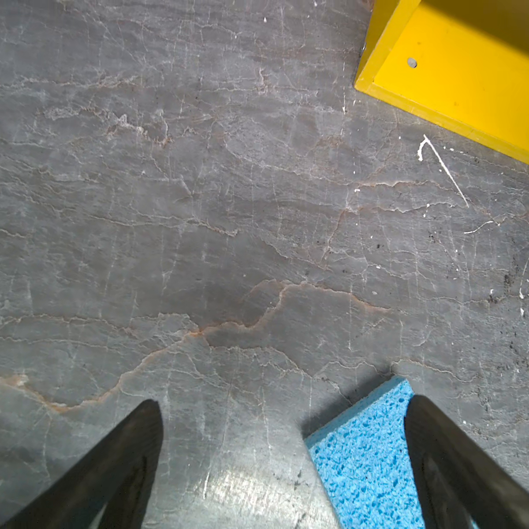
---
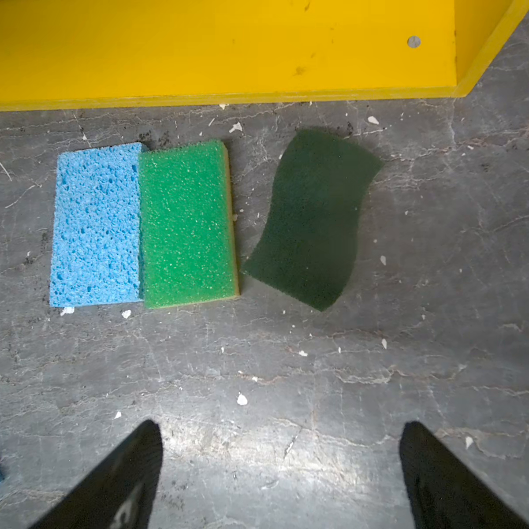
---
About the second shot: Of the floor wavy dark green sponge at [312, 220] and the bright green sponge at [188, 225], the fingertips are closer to the floor wavy dark green sponge.
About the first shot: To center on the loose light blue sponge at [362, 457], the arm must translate right.
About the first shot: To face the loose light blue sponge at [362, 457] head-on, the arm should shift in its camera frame down.
